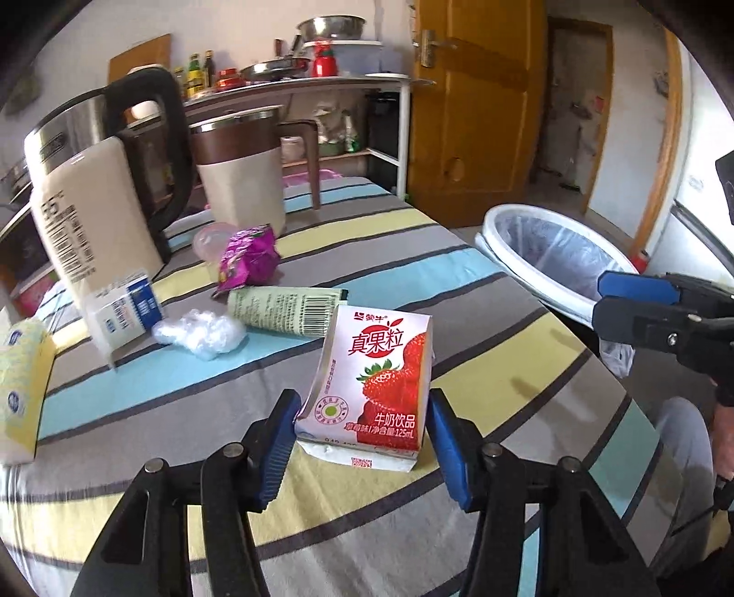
Report the depth value at the point at <393, 497>. Answer in metres. Return JSON.
Answer: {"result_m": 0.110}
what depth is the point at <290, 498> at
Answer in metres. Return JSON.
Answer: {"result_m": 0.109}
At what distance from the camera does the point at <235, 426> appear in metres? Return JSON.
Answer: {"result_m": 0.134}
In this picture, how far from the camera is the point at <258, 150> in metres? Return JSON.
Answer: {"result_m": 0.199}
What's the distance between the point at <165, 324> and the point at <290, 498> in metres? Return JSON.
Answer: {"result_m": 0.136}
The point at <165, 324> vs the point at <358, 255>: is the first one farther from the camera? Return JSON.
Answer: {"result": false}
